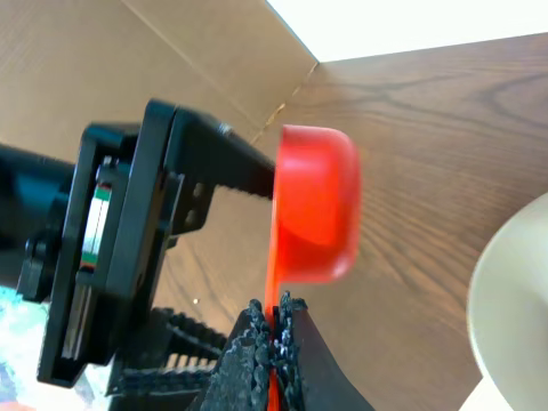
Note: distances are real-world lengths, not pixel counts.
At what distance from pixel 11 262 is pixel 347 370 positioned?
12.90 inches

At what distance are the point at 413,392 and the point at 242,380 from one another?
0.310 metres

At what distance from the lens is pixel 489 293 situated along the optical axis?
230 mm

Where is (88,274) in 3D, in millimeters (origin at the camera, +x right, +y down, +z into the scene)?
(-64, 24, 125)

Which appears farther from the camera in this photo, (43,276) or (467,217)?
(467,217)

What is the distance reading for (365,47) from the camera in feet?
2.396

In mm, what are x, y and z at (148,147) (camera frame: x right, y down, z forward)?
(-39, -18, 115)

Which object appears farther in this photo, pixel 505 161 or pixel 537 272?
pixel 505 161

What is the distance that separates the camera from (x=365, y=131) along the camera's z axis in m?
0.600

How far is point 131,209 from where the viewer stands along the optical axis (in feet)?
0.391

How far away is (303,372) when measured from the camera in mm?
64

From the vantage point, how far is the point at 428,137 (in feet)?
1.602

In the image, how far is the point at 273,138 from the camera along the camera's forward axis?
83.8 cm

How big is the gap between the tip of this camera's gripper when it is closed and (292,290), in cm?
41.4

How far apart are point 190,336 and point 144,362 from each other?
0.031 meters

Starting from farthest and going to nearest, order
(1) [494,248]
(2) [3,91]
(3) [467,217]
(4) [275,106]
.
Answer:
(4) [275,106], (2) [3,91], (3) [467,217], (1) [494,248]

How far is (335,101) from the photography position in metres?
0.739

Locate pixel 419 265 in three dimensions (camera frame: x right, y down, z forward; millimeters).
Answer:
(150, 62, 387)

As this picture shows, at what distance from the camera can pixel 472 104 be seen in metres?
0.468

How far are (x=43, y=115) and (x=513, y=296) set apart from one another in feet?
2.654

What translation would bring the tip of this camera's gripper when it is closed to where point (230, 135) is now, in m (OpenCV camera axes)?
(-0.011, -0.058, 0.030)

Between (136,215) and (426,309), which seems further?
(426,309)

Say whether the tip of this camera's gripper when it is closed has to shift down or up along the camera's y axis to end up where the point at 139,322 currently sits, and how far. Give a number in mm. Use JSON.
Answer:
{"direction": "down", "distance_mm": 23}

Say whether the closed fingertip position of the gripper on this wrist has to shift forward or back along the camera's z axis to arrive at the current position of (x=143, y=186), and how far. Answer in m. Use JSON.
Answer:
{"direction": "forward", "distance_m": 0.023}

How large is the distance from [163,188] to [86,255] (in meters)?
0.035

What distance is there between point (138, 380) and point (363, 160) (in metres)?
0.472

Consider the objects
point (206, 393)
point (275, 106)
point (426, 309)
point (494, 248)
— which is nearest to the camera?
point (206, 393)
